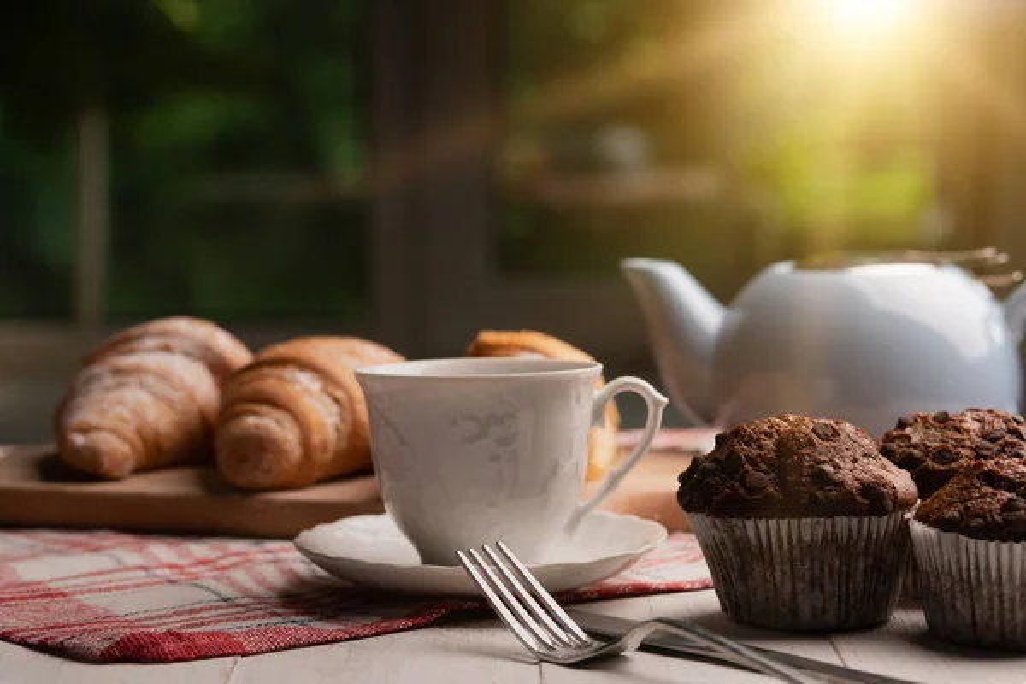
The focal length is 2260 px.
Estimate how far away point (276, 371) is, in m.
1.069
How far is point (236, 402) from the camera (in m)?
1.056
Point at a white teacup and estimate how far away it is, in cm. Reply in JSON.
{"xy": [489, 450], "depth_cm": 81.1}
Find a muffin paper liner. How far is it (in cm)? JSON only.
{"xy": [806, 568], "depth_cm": 75.9}
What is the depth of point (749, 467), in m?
0.768
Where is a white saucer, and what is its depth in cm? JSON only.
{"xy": [407, 573], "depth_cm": 79.0}
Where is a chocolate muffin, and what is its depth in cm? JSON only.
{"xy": [801, 524], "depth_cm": 75.8}
